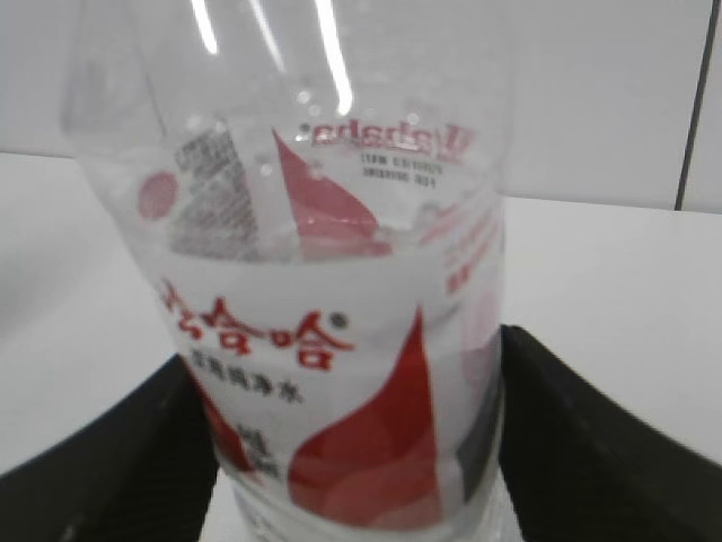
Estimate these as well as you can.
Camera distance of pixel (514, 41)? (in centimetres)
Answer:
It's about 32.4 cm away.
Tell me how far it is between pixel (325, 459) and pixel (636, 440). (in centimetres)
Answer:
4.4 cm or so.
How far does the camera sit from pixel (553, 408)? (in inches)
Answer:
I'd say 3.4 in.
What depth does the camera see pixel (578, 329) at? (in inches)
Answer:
10.3 in.
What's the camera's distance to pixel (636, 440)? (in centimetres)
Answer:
Close to 7.6 cm.
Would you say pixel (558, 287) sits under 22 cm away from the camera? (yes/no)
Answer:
No.
